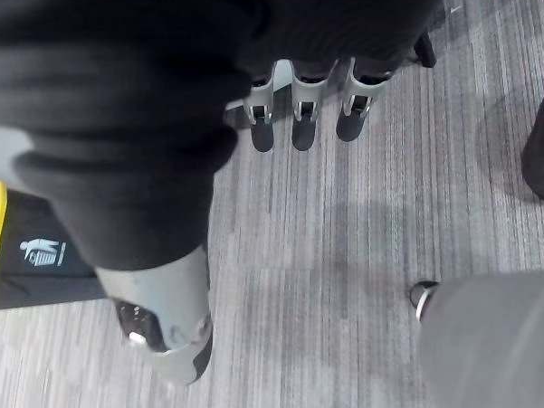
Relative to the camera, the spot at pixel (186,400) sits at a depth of 78.0 cm.
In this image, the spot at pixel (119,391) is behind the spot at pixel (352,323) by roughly 21.1 cm.
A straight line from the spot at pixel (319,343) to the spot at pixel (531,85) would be 69.5 cm long.
